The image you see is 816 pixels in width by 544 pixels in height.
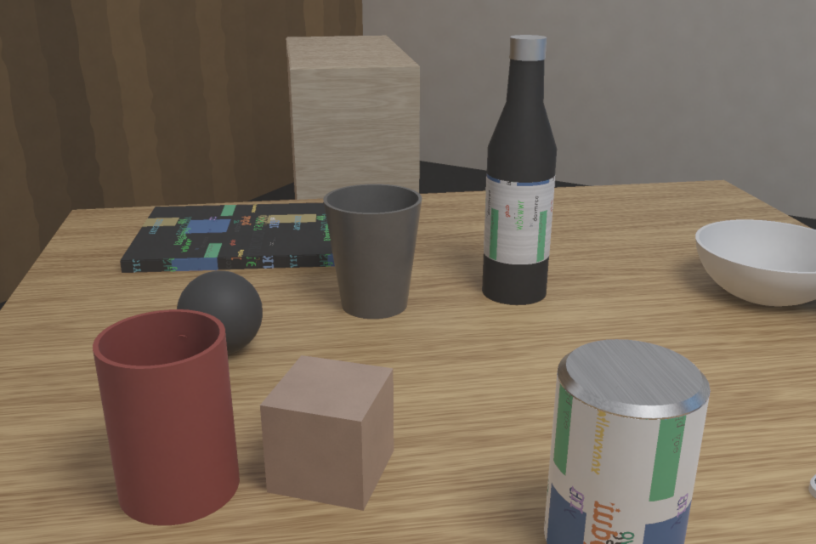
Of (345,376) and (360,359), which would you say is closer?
(345,376)

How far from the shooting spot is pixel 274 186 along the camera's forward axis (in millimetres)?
4140

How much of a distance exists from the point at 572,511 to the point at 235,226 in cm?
57.4

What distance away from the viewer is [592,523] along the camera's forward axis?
40.2 cm

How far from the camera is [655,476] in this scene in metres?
0.384

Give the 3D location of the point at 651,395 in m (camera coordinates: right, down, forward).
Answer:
(0.115, 0.058, 0.381)

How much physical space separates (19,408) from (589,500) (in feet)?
1.327

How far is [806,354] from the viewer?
646mm

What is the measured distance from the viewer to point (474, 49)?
4281 mm

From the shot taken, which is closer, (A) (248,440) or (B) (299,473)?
(B) (299,473)

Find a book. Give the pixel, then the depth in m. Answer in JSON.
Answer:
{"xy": [231, 238], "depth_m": 0.851}

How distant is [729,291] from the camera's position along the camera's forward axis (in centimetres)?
73.1

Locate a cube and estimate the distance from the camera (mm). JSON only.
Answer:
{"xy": [328, 431], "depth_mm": 457}

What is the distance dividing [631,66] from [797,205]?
1.013m

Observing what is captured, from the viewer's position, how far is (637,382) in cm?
39.2

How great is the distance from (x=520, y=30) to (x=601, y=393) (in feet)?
13.071

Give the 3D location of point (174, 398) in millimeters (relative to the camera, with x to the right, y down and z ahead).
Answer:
(-124, 67, 431)

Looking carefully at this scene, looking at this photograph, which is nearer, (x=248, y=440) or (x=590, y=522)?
(x=590, y=522)

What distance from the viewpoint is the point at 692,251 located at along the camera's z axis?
0.854 metres
